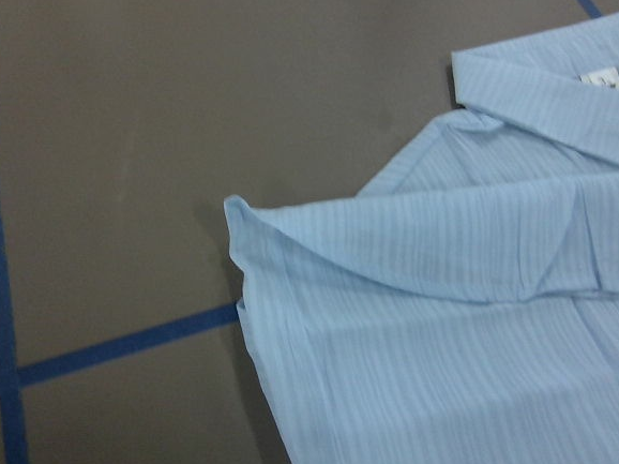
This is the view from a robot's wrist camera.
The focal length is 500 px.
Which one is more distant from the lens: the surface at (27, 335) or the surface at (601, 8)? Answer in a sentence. The surface at (601, 8) is further.
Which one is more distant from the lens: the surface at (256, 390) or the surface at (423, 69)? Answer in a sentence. The surface at (423, 69) is further.
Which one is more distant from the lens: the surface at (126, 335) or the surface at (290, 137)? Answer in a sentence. The surface at (290, 137) is further.
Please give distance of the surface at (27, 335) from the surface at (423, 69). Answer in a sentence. That's roughly 25.8 centimetres.
